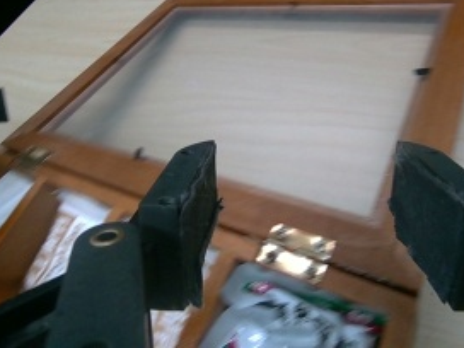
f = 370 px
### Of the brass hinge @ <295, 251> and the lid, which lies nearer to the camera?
The brass hinge.

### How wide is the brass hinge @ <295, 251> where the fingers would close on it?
About 1.6 centimetres.

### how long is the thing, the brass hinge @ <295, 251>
About 2.3 centimetres.

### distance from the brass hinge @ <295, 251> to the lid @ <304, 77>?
About 14.4 centimetres.

